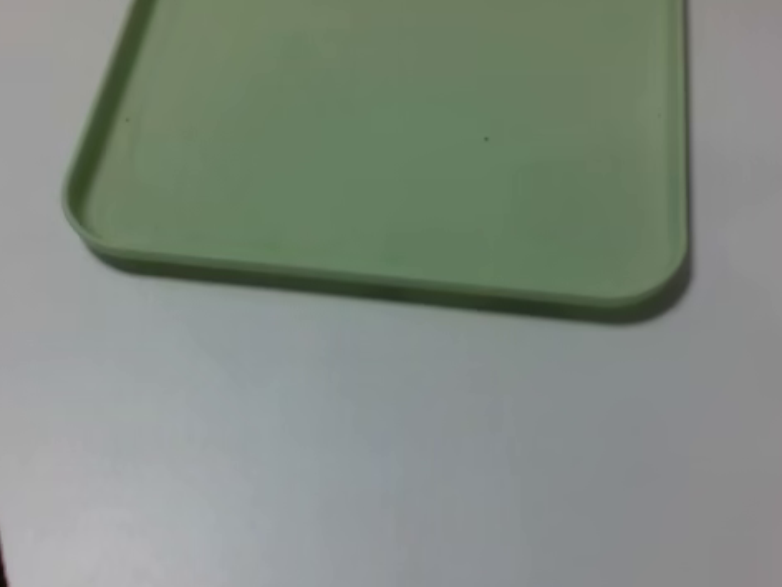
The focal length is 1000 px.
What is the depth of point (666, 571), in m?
0.35
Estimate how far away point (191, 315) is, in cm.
41.4
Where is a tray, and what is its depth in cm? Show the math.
Pixel: (395, 101)
Edges: (93, 109), (685, 109)
Size in pixels = 685 - 93 = 592 px
Physical size ~ 27.1 cm
Depth = focal length * physical size / size in pixels = 1000 * 27.1 / 592 = 45.8 cm
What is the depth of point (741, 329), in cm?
40.4
